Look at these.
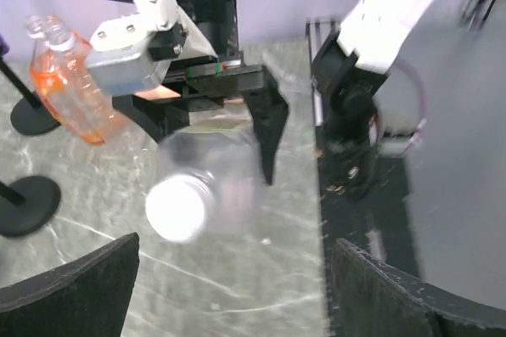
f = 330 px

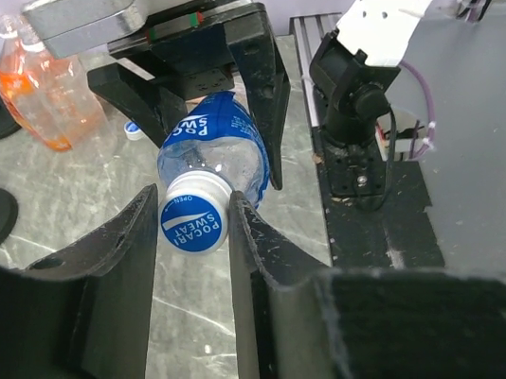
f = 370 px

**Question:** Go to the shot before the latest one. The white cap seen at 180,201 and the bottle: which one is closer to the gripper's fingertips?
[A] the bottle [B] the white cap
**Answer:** [B] the white cap

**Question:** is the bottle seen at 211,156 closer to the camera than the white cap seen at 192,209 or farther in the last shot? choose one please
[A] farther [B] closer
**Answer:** [A] farther

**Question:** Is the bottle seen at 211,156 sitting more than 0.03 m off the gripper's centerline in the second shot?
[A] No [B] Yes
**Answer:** [A] No

